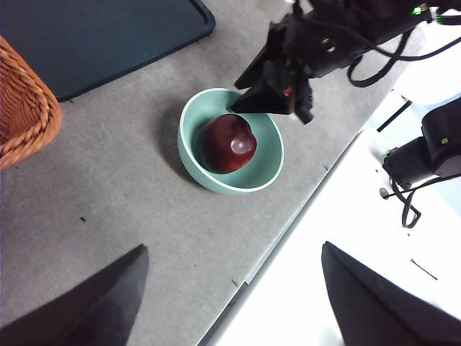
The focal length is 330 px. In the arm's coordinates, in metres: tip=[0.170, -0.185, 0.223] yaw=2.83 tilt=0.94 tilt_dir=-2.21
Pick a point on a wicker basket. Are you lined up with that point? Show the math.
Wicker basket: pixel (29, 107)
Where the gripper would land if it went straight down: (142, 313)
Error right in the picture ≈ -0.118 m
Error up in the picture ≈ 0.138 m
Picture right, in the arm's axes = (cos(yaw), sin(yaw)) = (cos(2.83), sin(2.83)) = (-0.952, 0.307)
Picture up, in the arm's axes = (-sin(yaw), cos(yaw)) = (-0.307, -0.952)
Move = error right * picture right + error up * picture up = -0.118 * (-0.952, 0.307) + 0.138 * (-0.307, -0.952) = (0.070, -0.168) m
Goal = tip + move = (0.170, -0.185) + (0.070, -0.168) = (0.240, -0.353) m
Distance to move = sqrt(0.070^2 + (-0.168)^2) = 0.182 m
Lined up (within 0.02 m)? 0.182 >= 0.02, so no
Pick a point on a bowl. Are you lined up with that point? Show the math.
Bowl: pixel (210, 104)
Where the gripper would land if it went straight down: (142, 313)
Error right in the picture ≈ 0.038 m
Error up in the picture ≈ 0.214 m
Picture right, in the arm's axes = (cos(yaw), sin(yaw)) = (cos(2.83), sin(2.83)) = (-0.952, 0.307)
Picture up, in the arm's axes = (-sin(yaw), cos(yaw)) = (-0.307, -0.952)
Move = error right * picture right + error up * picture up = 0.038 * (-0.952, 0.307) + 0.214 * (-0.307, -0.952) = (-0.102, -0.192) m
Goal = tip + move = (0.170, -0.185) + (-0.102, -0.192) = (0.068, -0.377) m
Distance to move = sqrt((-0.102)^2 + (-0.192)^2) = 0.217 m
Lined up (within 0.02 m)? 0.217 >= 0.02, so no
